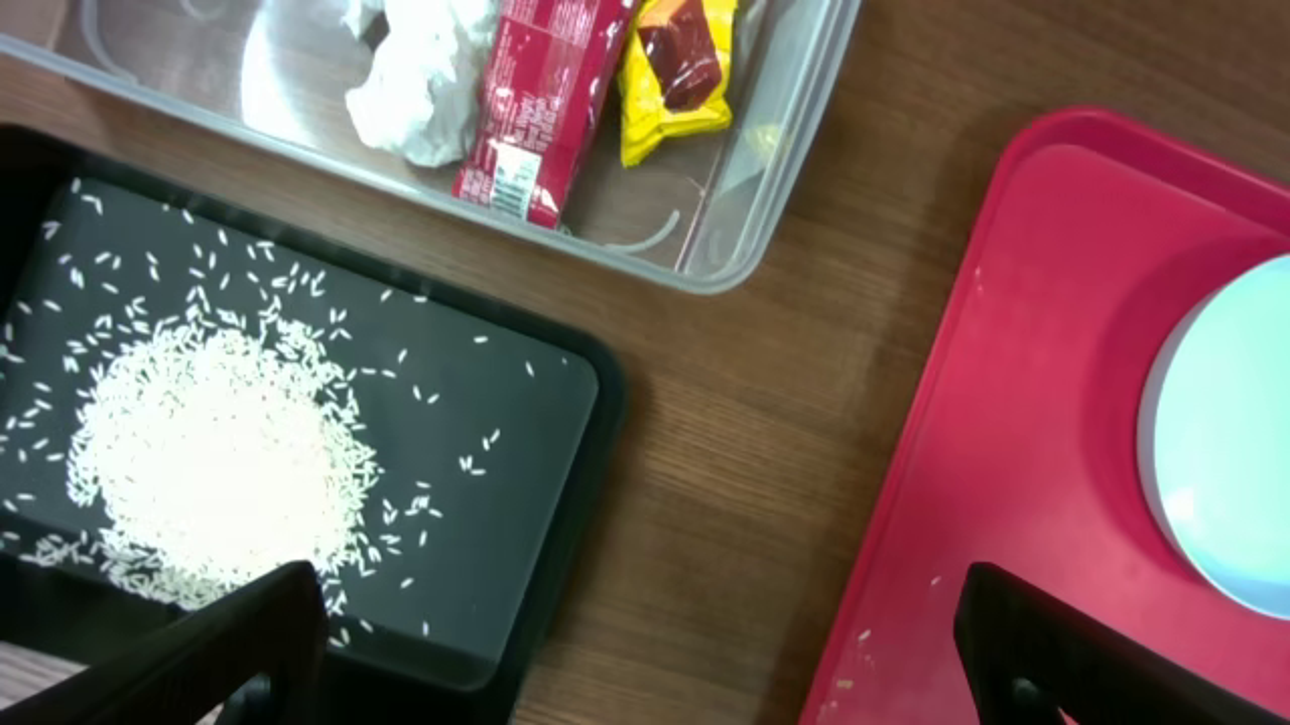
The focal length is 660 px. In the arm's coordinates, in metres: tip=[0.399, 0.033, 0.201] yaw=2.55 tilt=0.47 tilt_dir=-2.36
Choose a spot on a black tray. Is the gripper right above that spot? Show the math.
Black tray: at (446, 675)
Where the gripper would land: (599, 438)
Gap right in the picture ≈ -0.069 m
Gap up in the picture ≈ -0.109 m
Picture right, in the arm's axes = (cos(yaw), sin(yaw)) = (cos(2.55), sin(2.55)) = (-0.830, 0.558)
Picture up, in the arm's axes = (-sin(yaw), cos(yaw)) = (-0.558, -0.830)
Move = gap right * picture right + gap up * picture up = -0.069 * (-0.830, 0.558) + (-0.109) * (-0.558, -0.830) = (0.118, 0.052) m
Goal = tip + move = (0.399, 0.033) + (0.118, 0.052) = (0.517, 0.085) m
Length of the move = sqrt(0.118^2 + 0.052^2) = 0.129 m
Lined up (within 0.02 m)? 0.129 >= 0.02, so no
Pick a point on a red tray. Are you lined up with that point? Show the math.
Red tray: at (1121, 224)
Where the gripper would land: (599, 438)
Gap right in the picture ≈ 0.262 m
Gap up in the picture ≈ 0.106 m
Picture right, in the arm's axes = (cos(yaw), sin(yaw)) = (cos(2.55), sin(2.55)) = (-0.830, 0.558)
Picture up, in the arm's axes = (-sin(yaw), cos(yaw)) = (-0.558, -0.830)
Move = gap right * picture right + gap up * picture up = 0.262 * (-0.830, 0.558) + 0.106 * (-0.558, -0.830) = (-0.277, 0.058) m
Goal = tip + move = (0.399, 0.033) + (-0.277, 0.058) = (0.122, 0.091) m
Length of the move = sqrt((-0.277)^2 + 0.058^2) = 0.283 m
Lined up (within 0.02 m)? 0.283 >= 0.02, so no
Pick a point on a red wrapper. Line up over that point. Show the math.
Red wrapper: at (557, 49)
Where the gripper would land: (599, 438)
Gap right in the picture ≈ -0.019 m
Gap up in the picture ≈ 0.154 m
Picture right, in the arm's axes = (cos(yaw), sin(yaw)) = (cos(2.55), sin(2.55)) = (-0.830, 0.558)
Picture up, in the arm's axes = (-sin(yaw), cos(yaw)) = (-0.558, -0.830)
Move = gap right * picture right + gap up * picture up = -0.019 * (-0.830, 0.558) + 0.154 * (-0.558, -0.830) = (-0.070, -0.138) m
Goal = tip + move = (0.399, 0.033) + (-0.070, -0.138) = (0.329, -0.105) m
Length of the move = sqrt((-0.070)^2 + (-0.138)^2) = 0.155 m
Already lined up (within 0.02 m)? 0.155 >= 0.02, so no
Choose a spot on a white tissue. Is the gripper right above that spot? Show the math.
White tissue: at (414, 107)
Where the gripper would land: (599, 438)
Gap right in the picture ≈ -0.071 m
Gap up in the picture ≈ 0.127 m
Picture right, in the arm's axes = (cos(yaw), sin(yaw)) = (cos(2.55), sin(2.55)) = (-0.830, 0.558)
Picture up, in the arm's axes = (-sin(yaw), cos(yaw)) = (-0.558, -0.830)
Move = gap right * picture right + gap up * picture up = -0.071 * (-0.830, 0.558) + 0.127 * (-0.558, -0.830) = (-0.012, -0.145) m
Goal = tip + move = (0.399, 0.033) + (-0.012, -0.145) = (0.387, -0.112) m
Length of the move = sqrt((-0.012)^2 + (-0.145)^2) = 0.145 m
Lined up (within 0.02 m)? 0.145 >= 0.02, so no
